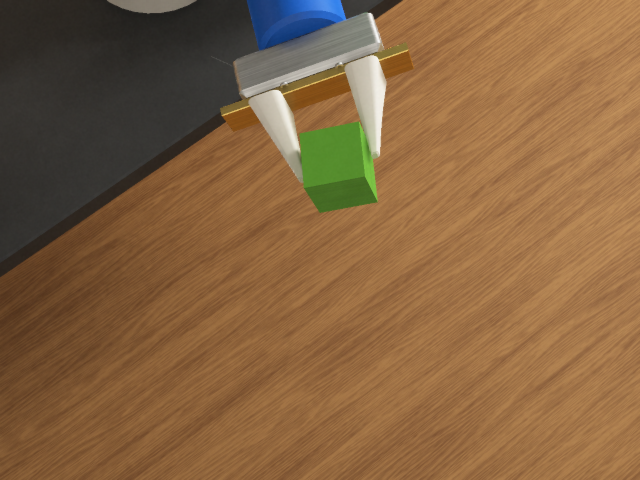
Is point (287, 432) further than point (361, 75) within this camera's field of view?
Yes

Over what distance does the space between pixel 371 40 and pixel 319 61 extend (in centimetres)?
3.2

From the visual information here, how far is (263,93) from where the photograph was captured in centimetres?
53.6

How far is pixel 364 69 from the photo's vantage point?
52.8 cm

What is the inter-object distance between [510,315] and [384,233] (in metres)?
0.262

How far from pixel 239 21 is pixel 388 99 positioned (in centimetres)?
91.3

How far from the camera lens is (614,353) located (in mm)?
1597

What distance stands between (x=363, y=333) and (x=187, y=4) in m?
0.876

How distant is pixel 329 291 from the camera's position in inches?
64.09

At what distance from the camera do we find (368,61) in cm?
52.7

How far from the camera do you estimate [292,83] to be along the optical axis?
1.780 ft

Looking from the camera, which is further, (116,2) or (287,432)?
(287,432)

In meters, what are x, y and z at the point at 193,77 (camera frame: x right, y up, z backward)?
(-0.112, 0.144, -0.825)

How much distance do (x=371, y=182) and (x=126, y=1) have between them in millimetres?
406

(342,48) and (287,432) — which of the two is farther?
(287,432)

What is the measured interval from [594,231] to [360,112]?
1.224 m

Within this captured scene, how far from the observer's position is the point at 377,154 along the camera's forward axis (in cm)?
52.2

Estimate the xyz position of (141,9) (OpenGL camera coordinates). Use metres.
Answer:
(-0.160, 0.206, -0.833)

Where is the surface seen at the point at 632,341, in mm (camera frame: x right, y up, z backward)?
(537, -175, -1603)

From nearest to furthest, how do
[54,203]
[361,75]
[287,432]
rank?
[361,75], [54,203], [287,432]

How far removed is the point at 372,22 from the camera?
540 millimetres

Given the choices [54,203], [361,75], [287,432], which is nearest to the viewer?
[361,75]

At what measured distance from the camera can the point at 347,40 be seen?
1.769 ft
